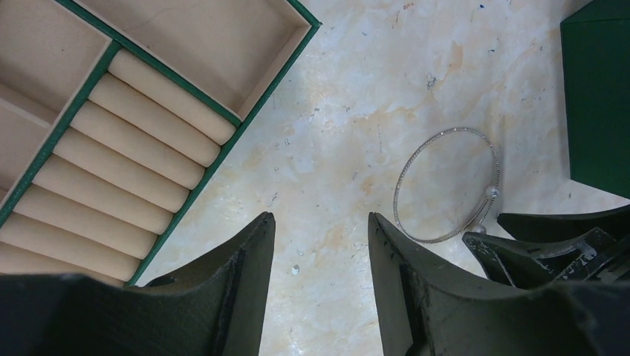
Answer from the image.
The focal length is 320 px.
<question>Guess how far the point at (557, 212) is from the lens. Give it in millimetres.</question>
<answer>354 mm</answer>
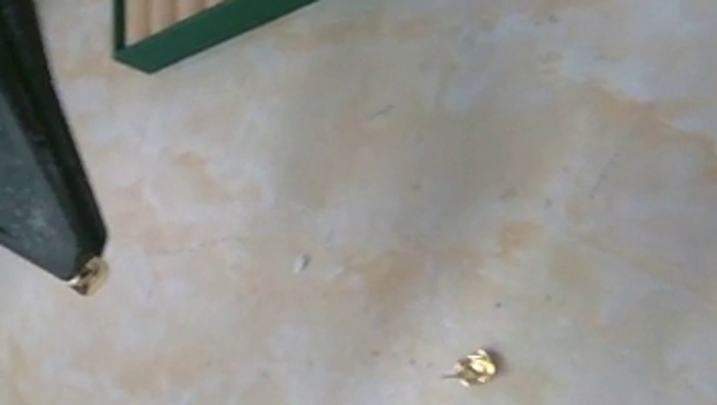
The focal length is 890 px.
<question>Guess how far the point at (276, 114) is from the lens. Give it in millimetres.</question>
<answer>371 mm</answer>
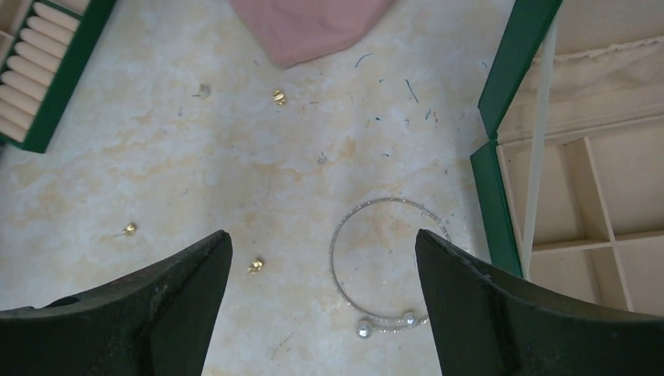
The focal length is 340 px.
<question>Guess how far the point at (378, 329) is from the lens. Give it in millimetres.</question>
<answer>291 mm</answer>
